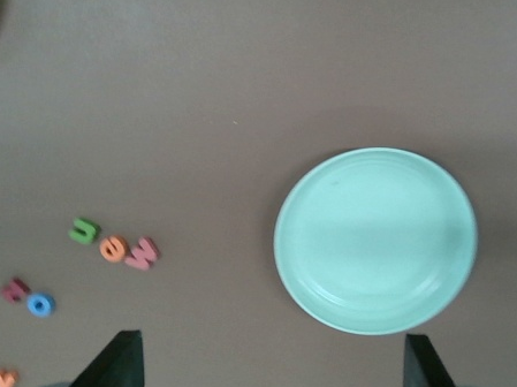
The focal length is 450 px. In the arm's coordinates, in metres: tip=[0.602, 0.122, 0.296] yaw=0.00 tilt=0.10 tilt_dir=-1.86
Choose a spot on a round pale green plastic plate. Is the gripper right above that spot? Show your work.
Round pale green plastic plate: pixel (377, 236)
Spot straight below the gripper: (300, 184)
Error right in the image ≈ 0.077 m
Error up in the image ≈ -0.062 m
Image right, in the arm's axes = (cos(yaw), sin(yaw)) = (cos(0.00), sin(0.00)) = (1.000, 0.000)
Image up, in the arm's axes = (-sin(yaw), cos(yaw)) = (0.000, 1.000)
Move = error right × image right + error up × image up = 0.077 × (1.000, 0.000) + (-0.062) × (0.000, 1.000) = (0.077, -0.062) m
New position = tip + move = (0.602, 0.122) + (0.077, -0.062) = (0.679, 0.060) m
Length of the move = √(0.077² + (-0.062)²) = 0.099 m
Lined up (within 0.02 m)? 0.099 ≥ 0.02, so no
